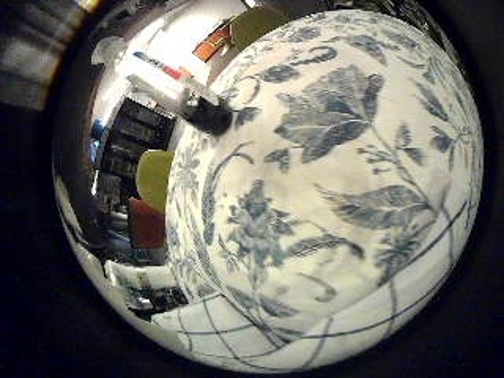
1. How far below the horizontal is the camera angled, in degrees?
54 deg
